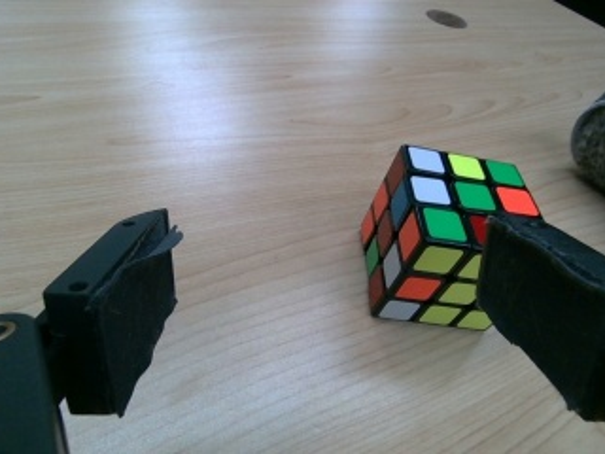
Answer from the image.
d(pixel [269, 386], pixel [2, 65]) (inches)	10.6
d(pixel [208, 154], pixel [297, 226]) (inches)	2.8
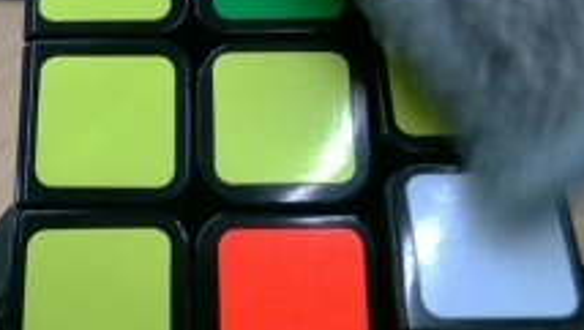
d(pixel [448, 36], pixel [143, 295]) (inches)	2.1
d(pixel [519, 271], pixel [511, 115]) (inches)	0.7
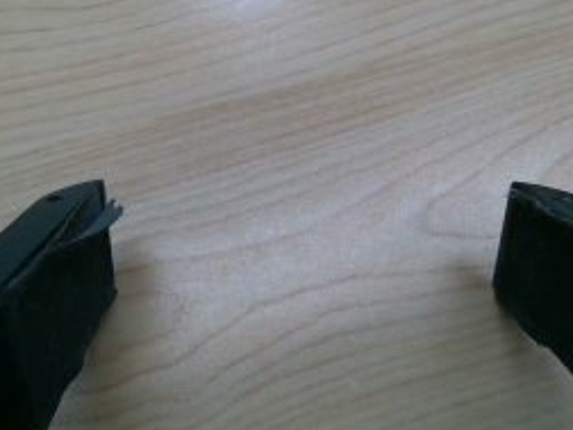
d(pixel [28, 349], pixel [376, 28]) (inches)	4.5
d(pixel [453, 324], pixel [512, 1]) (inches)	3.8
